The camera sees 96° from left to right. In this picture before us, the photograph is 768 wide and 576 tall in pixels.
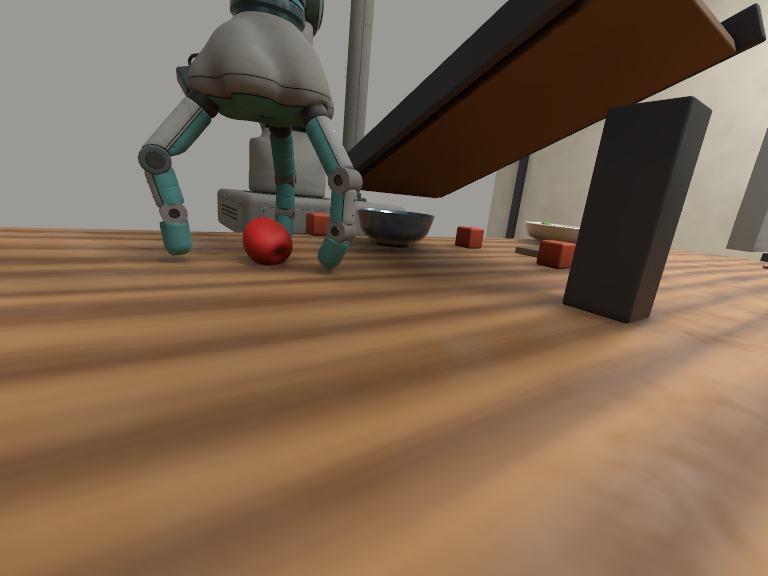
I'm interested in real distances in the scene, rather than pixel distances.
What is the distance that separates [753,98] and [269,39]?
485.5 centimetres

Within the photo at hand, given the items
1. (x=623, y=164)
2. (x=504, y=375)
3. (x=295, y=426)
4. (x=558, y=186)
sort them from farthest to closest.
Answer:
(x=558, y=186) > (x=623, y=164) > (x=504, y=375) > (x=295, y=426)

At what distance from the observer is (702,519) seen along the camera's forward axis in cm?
8.9

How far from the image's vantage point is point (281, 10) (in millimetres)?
274

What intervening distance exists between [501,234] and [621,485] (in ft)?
19.248

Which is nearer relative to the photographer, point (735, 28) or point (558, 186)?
point (735, 28)

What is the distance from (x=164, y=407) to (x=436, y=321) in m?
0.149

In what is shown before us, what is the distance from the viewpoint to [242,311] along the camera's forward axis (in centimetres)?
20.2

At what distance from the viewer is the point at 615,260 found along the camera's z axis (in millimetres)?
253

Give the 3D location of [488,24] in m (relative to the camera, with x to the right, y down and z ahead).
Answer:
(0.078, -0.197, 0.259)

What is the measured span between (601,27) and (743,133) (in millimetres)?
4649

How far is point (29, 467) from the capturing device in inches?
3.34

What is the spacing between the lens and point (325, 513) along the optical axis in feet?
0.264

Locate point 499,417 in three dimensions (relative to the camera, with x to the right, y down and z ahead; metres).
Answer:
(0.041, 0.046, 0.124)

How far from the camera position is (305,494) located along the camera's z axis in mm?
85

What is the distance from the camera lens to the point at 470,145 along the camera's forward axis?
0.394m

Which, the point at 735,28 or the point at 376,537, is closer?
the point at 376,537

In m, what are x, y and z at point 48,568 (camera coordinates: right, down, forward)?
(-0.062, 0.052, 0.064)

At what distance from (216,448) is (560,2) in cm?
29.7

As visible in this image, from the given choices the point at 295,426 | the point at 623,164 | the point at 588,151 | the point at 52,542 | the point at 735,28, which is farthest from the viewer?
the point at 588,151

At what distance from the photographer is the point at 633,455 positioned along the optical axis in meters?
0.111

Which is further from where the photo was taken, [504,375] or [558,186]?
[558,186]

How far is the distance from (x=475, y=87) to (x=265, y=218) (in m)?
0.216
